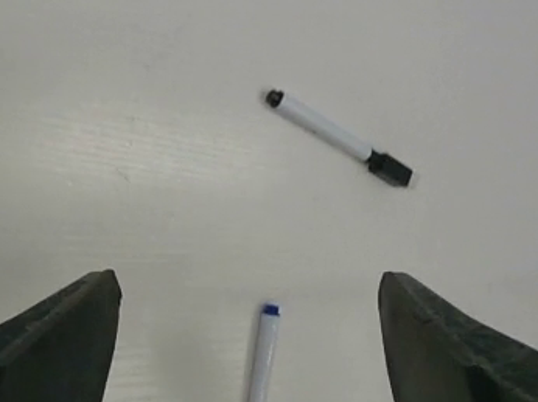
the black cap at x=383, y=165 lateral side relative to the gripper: Right.
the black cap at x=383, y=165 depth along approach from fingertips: 0.164 m.
